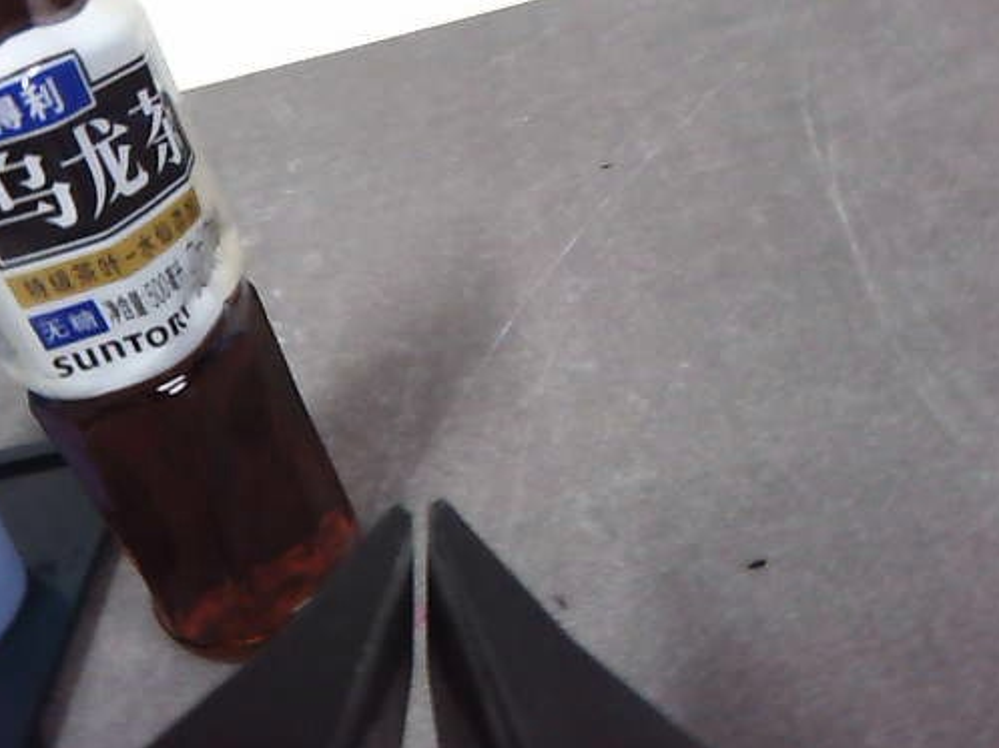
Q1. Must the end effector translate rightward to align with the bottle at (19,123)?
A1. no

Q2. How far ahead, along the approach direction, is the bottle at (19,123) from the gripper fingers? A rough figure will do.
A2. 0.06 m

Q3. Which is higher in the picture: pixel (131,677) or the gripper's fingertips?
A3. the gripper's fingertips

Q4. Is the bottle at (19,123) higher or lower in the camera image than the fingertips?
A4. higher

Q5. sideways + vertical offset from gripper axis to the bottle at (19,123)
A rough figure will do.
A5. left: 0.07 m and up: 0.05 m

